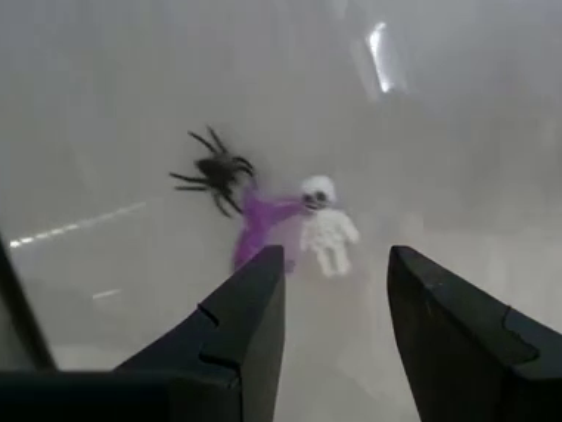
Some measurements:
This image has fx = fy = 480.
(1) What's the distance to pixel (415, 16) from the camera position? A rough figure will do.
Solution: around 146 millimeters
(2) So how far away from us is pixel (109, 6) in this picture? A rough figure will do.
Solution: around 181 millimeters
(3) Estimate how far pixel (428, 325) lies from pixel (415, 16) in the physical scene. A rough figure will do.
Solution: around 103 millimeters
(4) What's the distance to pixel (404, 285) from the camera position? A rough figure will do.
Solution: around 94 millimeters
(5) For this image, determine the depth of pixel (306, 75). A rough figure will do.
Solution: around 162 millimeters
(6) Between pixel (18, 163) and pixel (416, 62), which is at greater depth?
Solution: pixel (18, 163)
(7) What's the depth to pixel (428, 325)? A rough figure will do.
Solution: around 83 millimeters
